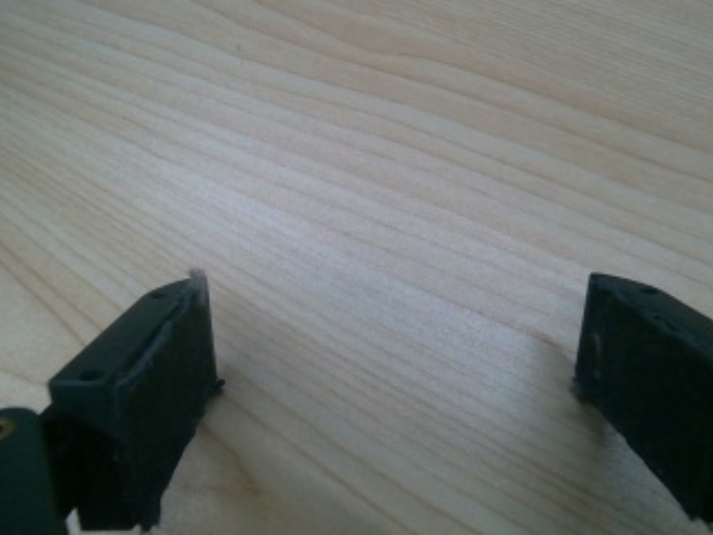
> How far from pixel (12, 417) is pixel (620, 509), in metres? Tell me briefly.
Best guess: 0.136 metres.
> What's the z-distance of pixel (74, 241) from the camera, in metres? Tell me briefly.
0.166 metres or so.
> What is the distance between pixel (464, 121) and pixel (90, 72), measured point to point, in metres? Tell me briefly.
Around 0.157 metres, point to point.
> What's the camera's distance to pixel (580, 489), in metres? Tell me briefly.
0.126 metres.
